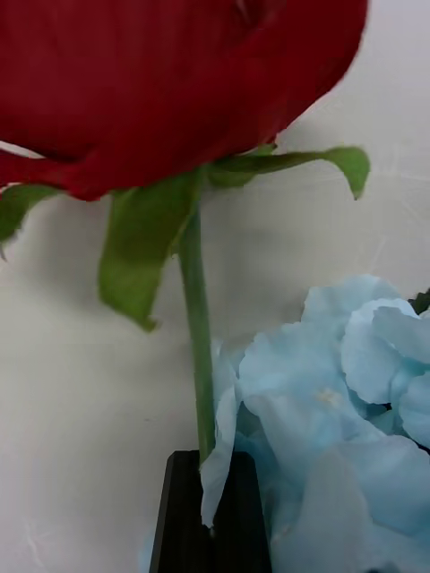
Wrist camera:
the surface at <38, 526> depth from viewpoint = 10 cm.
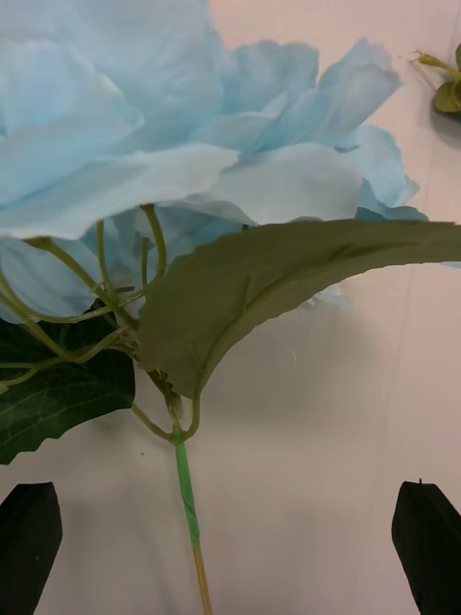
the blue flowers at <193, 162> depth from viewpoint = 5 cm.
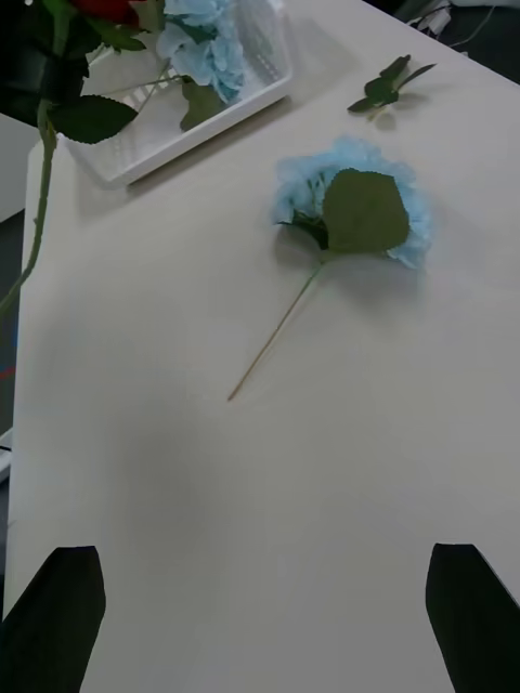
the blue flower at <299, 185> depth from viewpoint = 44 cm.
